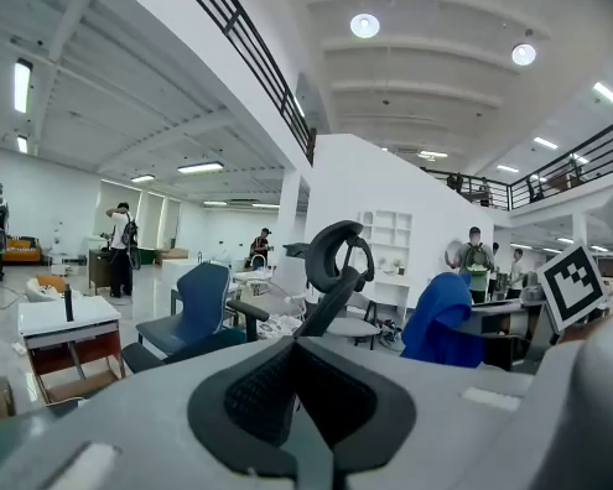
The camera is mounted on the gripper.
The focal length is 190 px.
How far into the scene is the spot at (144, 319), counting from the camera? Roughly is fine. Reply in plain English.
About 2.0 meters from the camera.
Which is further into the scene, the spot at (229, 319) or the spot at (307, 79)? Reply in plain English.
The spot at (307, 79), I'd say.
Tell me the distance from the viewpoint to the spot at (343, 124). Roughly is fine. Reply in plain English.
It's 5.3 meters away.
Is the spot at (286, 246) located more distant from the camera compared to the spot at (240, 197)? Reply YES or NO.
NO.
Estimate the distance between the camera and the spot at (403, 146). Roughly is fine. Reply in plain English.
Maybe 5.2 meters.
How much distance lies between the spot at (403, 146) and the spot at (343, 124), point to point? Roughly is fine. Reply in plain English.
Estimated: 2.0 meters.
